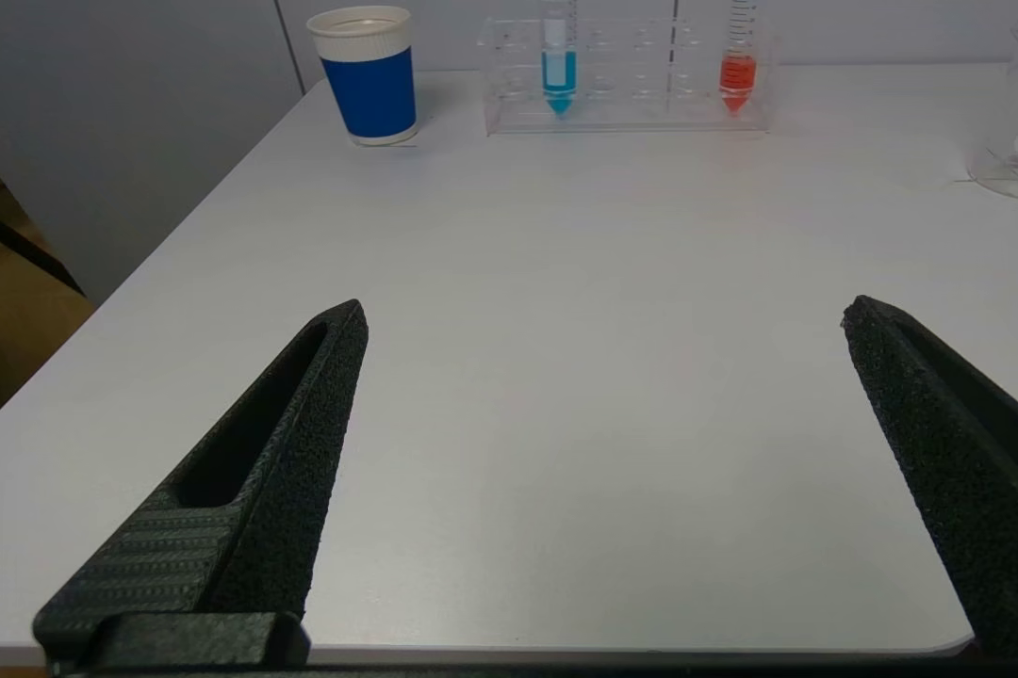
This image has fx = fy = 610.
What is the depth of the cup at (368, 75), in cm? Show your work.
Real size ≈ 6.4 cm
Edges: (328, 78), (412, 73)
Size in pixels = √((412 − 328)² + (78 − 73)²) = 84 px
Depth = focal length × real size ÷ size in pixels = 610 × 6.4 ÷ 84 = 46.5 cm
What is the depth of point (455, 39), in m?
0.637
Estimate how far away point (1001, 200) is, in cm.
42.3
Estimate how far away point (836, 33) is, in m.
0.620
